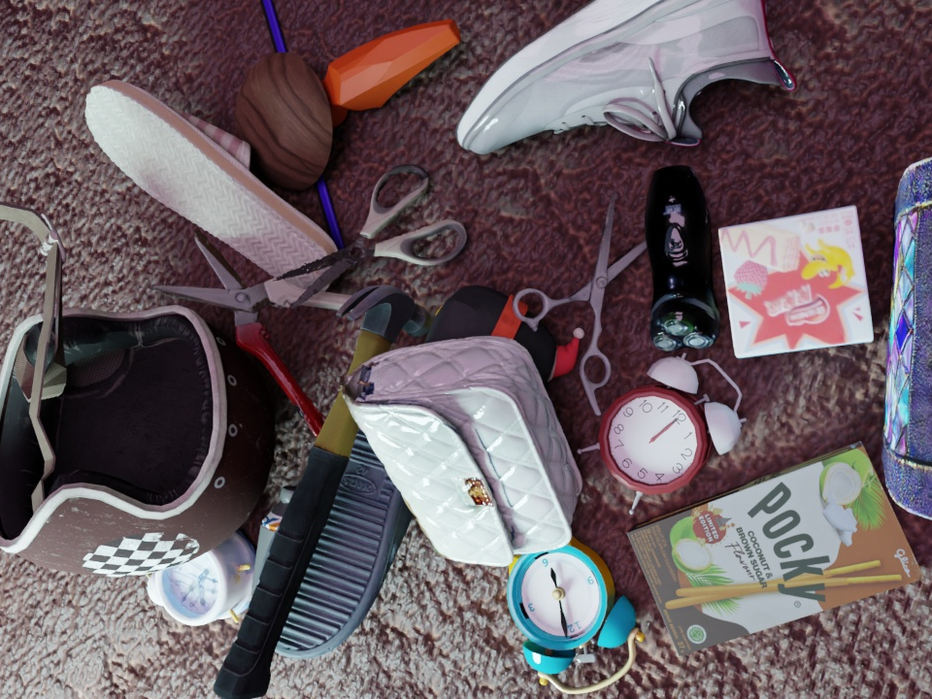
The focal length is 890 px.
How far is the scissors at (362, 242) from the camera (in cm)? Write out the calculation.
Edges: (272, 281), (427, 173)
Physical size across the view ≈ 15.8 cm
Size in the image = sqrt((427 - 272)^2 + (281 - 173)^2) = 189 px
Distance from the camera = focal length * physical size / size in the image = 890 * 15.8 / 189 = 74.4 cm
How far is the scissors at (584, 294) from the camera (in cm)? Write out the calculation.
Edges: (615, 200), (511, 309)
Physical size across the view ≈ 11.7 cm
Size in the image = sqrt((615 - 511)^2 + (309 - 200)^2) = 151 px
Distance from the camera = focal length * physical size / size in the image = 890 * 11.7 / 151 = 69.0 cm
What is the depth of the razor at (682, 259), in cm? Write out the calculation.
Edges: (677, 166), (685, 347)
Physical size across the view ≈ 13.8 cm
Size in the image = sqrt((685 - 677)^2 + (347 - 166)^2) = 181 px
Distance from the camera = focal length * physical size / size in the image = 890 * 13.8 / 181 = 67.9 cm
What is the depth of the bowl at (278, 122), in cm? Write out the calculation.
Edges: (285, 53), (285, 189)
Physical size across the view ≈ 11.9 cm
Size in the image = 189 - 53 = 136 px
Distance from the camera = focal length * physical size / size in the image = 890 * 11.9 / 136 = 77.9 cm
